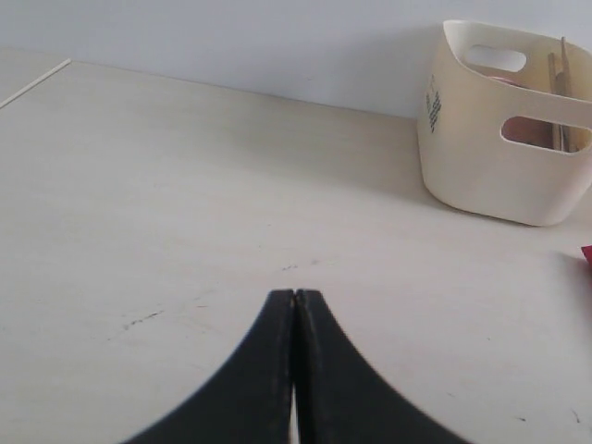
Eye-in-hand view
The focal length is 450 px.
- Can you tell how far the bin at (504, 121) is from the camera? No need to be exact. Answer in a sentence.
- The distance between the lens and the bin at (504, 121) is 41 cm.
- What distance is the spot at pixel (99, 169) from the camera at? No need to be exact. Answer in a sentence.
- The spot at pixel (99, 169) appears at a camera distance of 46 cm.
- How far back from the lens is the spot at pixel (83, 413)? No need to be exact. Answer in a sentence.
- The distance between the lens and the spot at pixel (83, 413) is 26 cm.
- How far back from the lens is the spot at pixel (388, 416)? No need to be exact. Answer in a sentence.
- The distance from the camera to the spot at pixel (388, 416) is 6 cm.
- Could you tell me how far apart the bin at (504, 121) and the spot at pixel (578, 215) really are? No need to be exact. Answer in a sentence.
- The estimated distance from the spot at pixel (578, 215) to the bin at (504, 121) is 18 cm.
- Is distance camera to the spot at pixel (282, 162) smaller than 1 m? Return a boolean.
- true
